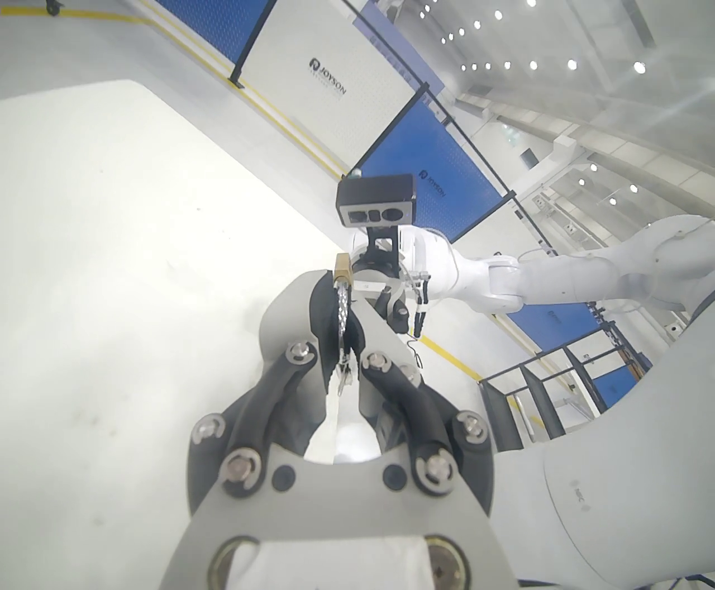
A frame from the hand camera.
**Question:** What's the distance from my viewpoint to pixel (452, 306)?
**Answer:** approx. 3.18 m

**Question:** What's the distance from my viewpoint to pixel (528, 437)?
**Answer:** approx. 2.55 m

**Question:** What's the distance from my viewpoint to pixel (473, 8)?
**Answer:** approx. 5.01 m

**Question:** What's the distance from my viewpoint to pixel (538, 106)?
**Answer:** approx. 5.42 m

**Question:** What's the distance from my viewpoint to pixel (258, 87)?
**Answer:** approx. 2.55 m

